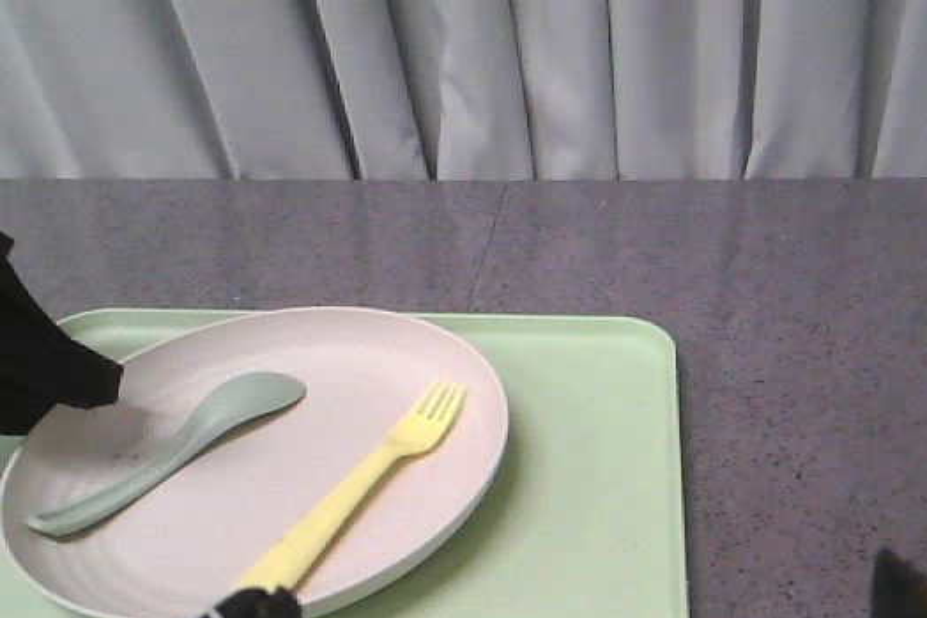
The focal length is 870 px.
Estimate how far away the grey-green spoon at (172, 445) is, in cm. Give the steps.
Actual span ≈ 13.8 cm
Edges: (36, 530), (287, 375)
Span in pixels = √((287 − 36)² + (530 − 375)²) = 295 px
Depth = focal length × actual span ÷ span in pixels = 870 × 13.8 ÷ 295 = 40.7 cm
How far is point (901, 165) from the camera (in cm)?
69.0
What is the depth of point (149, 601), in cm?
36.2
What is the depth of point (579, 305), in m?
0.553
